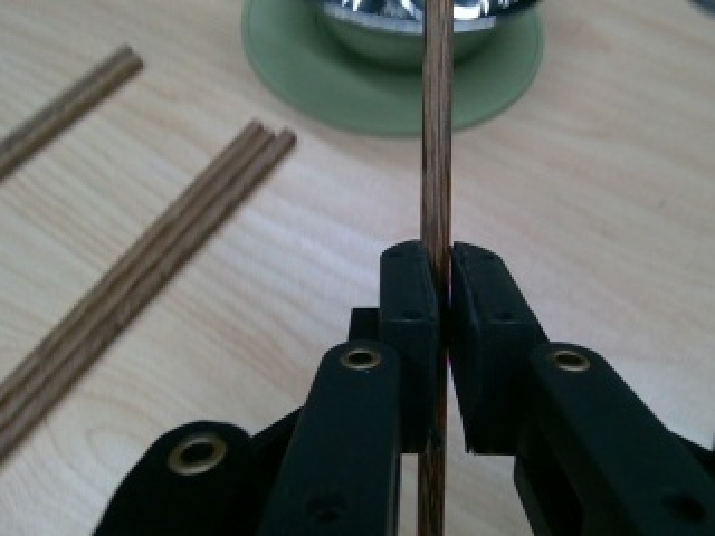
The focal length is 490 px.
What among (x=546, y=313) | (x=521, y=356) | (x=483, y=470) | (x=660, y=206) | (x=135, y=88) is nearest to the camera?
(x=521, y=356)

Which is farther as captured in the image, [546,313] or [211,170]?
[211,170]

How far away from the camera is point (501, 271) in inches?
3.63

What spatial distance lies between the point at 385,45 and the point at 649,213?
14.0cm

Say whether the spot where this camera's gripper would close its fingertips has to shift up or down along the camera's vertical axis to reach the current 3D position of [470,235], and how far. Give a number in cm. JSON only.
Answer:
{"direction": "up", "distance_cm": 2.0}

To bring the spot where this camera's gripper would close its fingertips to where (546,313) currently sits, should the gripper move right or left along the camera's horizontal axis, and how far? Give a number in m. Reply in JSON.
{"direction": "right", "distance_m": 0.057}

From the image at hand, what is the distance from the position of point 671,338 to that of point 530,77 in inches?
5.61

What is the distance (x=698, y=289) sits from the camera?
0.190 metres

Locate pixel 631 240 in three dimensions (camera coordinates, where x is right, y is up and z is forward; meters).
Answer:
(0.119, 0.012, 0.201)

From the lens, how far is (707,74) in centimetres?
24.7

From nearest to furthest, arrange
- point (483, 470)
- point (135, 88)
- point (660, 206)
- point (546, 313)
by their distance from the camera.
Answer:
1. point (483, 470)
2. point (546, 313)
3. point (660, 206)
4. point (135, 88)

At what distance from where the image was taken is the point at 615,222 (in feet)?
0.672

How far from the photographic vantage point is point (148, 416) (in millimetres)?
173

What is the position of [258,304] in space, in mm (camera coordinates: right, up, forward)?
(-38, -14, 191)

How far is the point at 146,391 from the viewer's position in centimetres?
17.7

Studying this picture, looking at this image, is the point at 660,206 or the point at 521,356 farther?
the point at 660,206

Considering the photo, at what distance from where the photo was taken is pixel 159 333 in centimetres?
18.6

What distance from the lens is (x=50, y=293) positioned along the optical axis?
194 mm

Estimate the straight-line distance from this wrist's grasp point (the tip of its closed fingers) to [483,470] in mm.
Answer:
84

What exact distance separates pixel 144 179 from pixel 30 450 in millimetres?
111

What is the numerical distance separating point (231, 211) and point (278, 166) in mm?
30

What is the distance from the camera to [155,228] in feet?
0.658

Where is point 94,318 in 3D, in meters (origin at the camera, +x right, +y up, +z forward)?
(-0.096, -0.018, 0.185)

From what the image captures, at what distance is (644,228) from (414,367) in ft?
0.573

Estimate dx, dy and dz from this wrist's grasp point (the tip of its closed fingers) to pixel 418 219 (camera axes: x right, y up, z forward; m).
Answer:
(0.008, 0.027, 0.095)

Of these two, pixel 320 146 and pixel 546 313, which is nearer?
pixel 546 313

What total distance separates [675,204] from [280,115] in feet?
0.616
